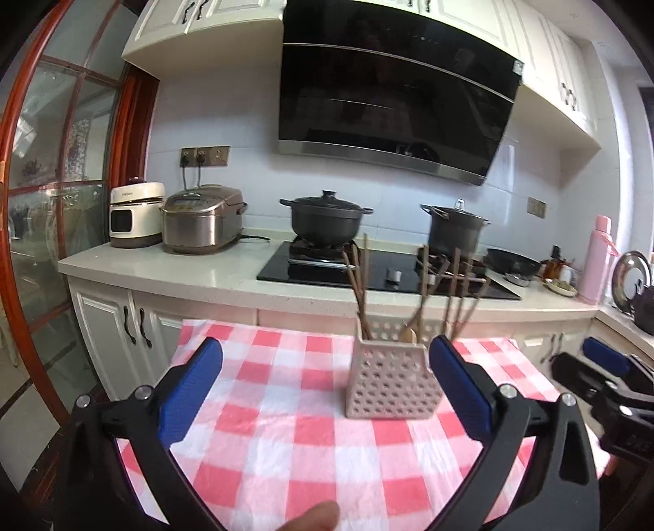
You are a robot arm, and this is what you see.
**Which is at less depth: pixel (367,199) or pixel (288,389)?**
pixel (288,389)

**Which is at less depth: pixel (213,469) or pixel (242,430)?**
pixel (213,469)

**Which is at less depth: pixel (181,304) or pixel (254,427)?**
pixel (254,427)

**What's the camera's distance to pixel (527,304) (millimetres)?**
599 mm

**How far apart, point to point, are pixel (181,304) and pixel (242,430) (millimetres)?**
383 mm

**How far off is pixel (288,389) from pixel (527,304) (millimetres)?**
733 mm

